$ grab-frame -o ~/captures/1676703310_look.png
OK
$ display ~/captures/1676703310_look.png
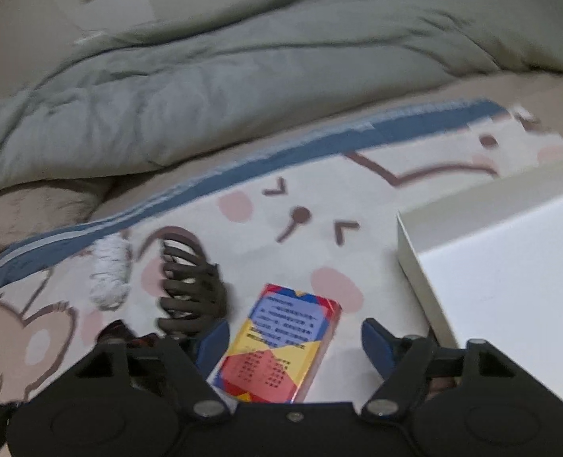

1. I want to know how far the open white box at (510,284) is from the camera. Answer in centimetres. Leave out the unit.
17
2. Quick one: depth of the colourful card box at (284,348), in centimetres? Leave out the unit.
18
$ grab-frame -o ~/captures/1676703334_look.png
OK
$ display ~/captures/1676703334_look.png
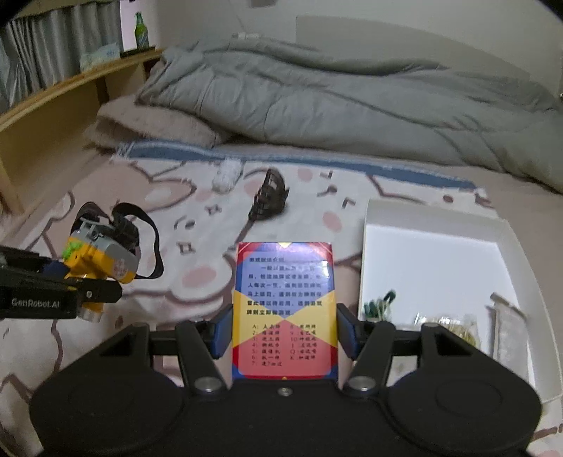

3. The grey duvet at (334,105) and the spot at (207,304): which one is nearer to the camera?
spot at (207,304)
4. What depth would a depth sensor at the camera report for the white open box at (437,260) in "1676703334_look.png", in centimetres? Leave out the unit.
35
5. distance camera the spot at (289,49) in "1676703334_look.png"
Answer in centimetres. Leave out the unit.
75
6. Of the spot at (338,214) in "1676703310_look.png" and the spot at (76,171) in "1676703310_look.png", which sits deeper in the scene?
spot at (76,171) in "1676703310_look.png"
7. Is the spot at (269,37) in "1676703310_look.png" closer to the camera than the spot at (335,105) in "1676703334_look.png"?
yes
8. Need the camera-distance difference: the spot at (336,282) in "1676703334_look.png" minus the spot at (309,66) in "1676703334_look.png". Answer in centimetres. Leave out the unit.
-43
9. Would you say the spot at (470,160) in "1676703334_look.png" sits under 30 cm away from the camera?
no
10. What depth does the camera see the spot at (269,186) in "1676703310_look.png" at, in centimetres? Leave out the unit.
29
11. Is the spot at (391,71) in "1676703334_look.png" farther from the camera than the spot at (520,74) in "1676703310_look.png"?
yes
